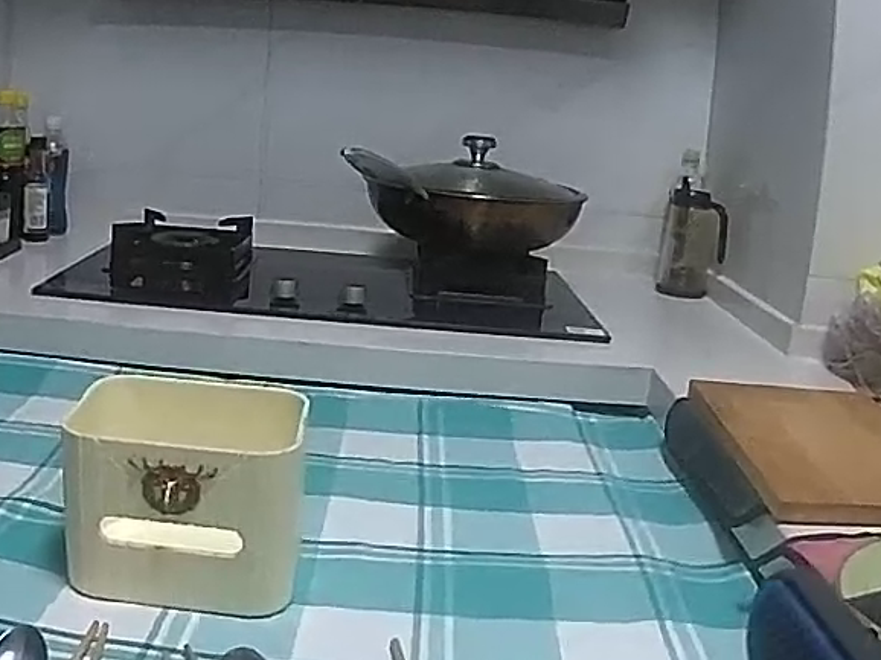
- Ignore everything else; how wide is the cream utensil box @ x=183, y=479?
- 158 mm
- The wooden cutting board — depth?
- 757 mm
- camera to the cream utensil box @ x=183, y=479 distance pls
- 587 mm
